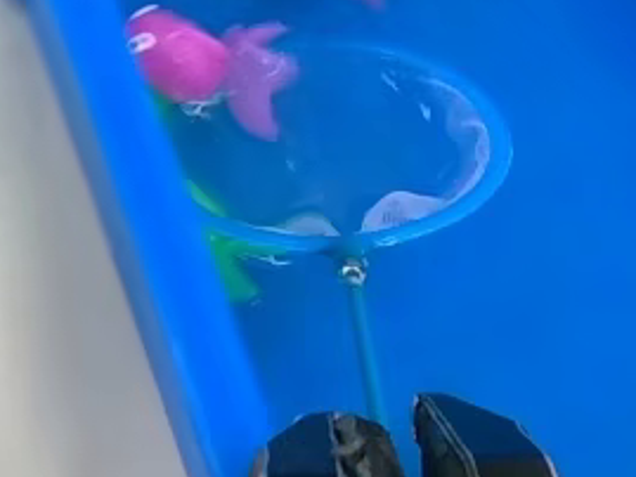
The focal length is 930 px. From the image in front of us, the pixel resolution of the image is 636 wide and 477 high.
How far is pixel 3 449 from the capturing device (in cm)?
18.7

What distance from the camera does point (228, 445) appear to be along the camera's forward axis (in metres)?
0.108

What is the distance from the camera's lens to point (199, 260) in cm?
12.4

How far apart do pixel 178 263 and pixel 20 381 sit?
89 mm

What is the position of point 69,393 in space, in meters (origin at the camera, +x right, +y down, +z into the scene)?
(-0.053, 0.033, 0.195)

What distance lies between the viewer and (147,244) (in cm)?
12.6

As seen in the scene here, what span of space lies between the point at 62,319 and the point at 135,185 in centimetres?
8.0

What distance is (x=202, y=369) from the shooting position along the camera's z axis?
0.374ft

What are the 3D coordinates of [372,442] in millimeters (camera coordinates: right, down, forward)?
(5, 18, 79)

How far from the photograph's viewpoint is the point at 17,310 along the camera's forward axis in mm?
203

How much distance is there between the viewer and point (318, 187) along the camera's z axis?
19.8 cm

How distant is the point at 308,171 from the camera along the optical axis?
0.200 metres

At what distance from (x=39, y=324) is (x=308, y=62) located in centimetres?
8.3

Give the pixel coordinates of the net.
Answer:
(372, 157)
